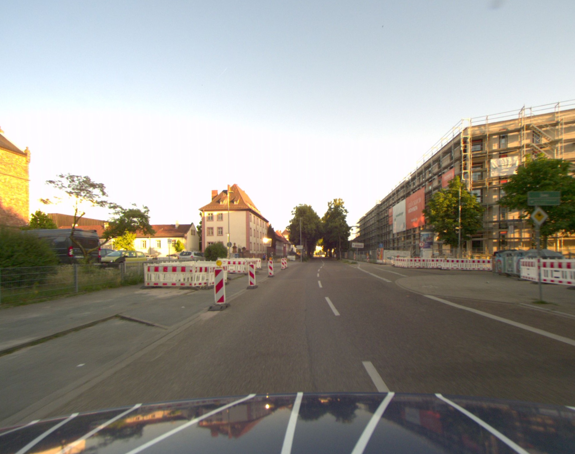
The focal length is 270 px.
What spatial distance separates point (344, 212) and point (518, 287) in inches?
2511

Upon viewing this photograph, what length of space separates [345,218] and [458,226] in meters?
48.0

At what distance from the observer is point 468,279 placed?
15203 millimetres

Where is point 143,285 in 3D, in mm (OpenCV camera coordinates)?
(-7402, 3101, 14111)

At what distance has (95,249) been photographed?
16.9m

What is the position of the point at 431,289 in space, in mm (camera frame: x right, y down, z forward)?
(6088, 2636, 10817)

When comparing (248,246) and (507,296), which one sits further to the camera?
(248,246)

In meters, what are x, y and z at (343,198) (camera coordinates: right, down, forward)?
(15.56, -7.69, 74.57)

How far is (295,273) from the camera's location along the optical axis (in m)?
22.9

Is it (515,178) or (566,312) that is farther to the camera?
(515,178)

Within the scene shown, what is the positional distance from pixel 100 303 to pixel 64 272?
5568 mm

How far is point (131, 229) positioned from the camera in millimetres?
14364

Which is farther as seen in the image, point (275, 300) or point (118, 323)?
point (275, 300)

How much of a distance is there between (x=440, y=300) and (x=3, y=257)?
14.3 meters

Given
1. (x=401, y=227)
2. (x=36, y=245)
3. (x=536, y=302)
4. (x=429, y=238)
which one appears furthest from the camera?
(x=401, y=227)

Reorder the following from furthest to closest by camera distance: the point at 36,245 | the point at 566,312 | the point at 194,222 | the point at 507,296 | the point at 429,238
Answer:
the point at 194,222 → the point at 429,238 → the point at 36,245 → the point at 507,296 → the point at 566,312

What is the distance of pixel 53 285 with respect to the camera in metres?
11.5

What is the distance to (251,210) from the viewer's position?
62.6 meters

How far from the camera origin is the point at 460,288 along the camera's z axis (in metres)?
10.9

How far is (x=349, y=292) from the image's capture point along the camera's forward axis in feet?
36.5

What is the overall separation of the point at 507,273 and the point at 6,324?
21946 millimetres

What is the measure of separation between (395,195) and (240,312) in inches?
2455

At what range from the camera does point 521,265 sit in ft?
42.6
